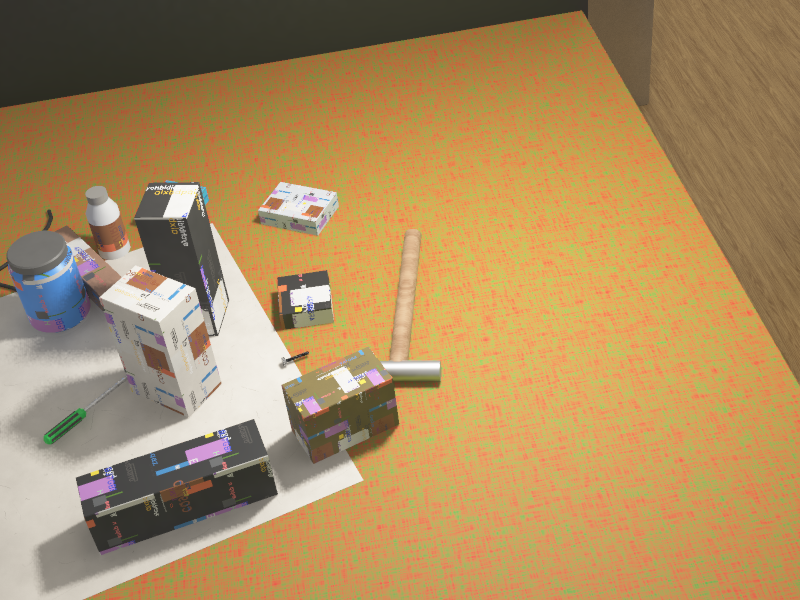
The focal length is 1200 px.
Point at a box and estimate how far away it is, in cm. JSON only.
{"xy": [183, 244], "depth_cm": 152.6}
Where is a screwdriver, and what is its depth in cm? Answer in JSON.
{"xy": [75, 417], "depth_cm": 152.6}
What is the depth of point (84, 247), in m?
1.75
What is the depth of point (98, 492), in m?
1.35
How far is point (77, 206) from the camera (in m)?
1.89
